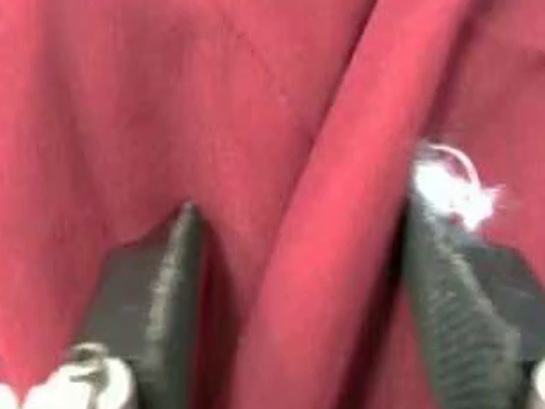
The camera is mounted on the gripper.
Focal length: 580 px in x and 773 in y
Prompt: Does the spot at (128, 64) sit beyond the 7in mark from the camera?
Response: Nope.

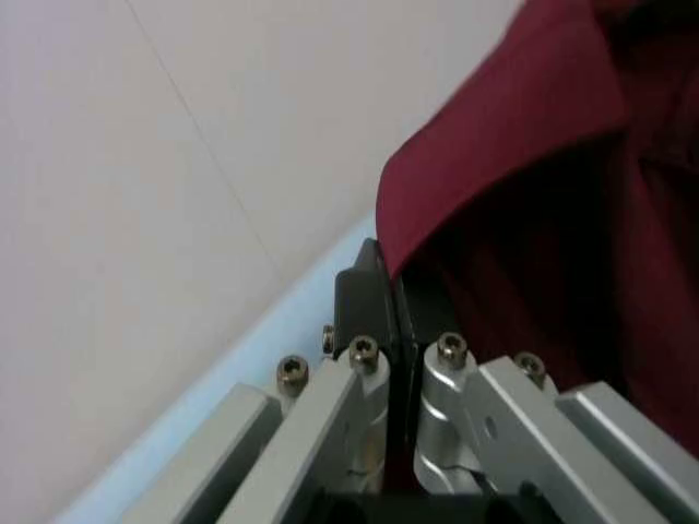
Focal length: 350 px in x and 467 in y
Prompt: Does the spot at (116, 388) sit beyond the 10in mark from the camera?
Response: Yep.

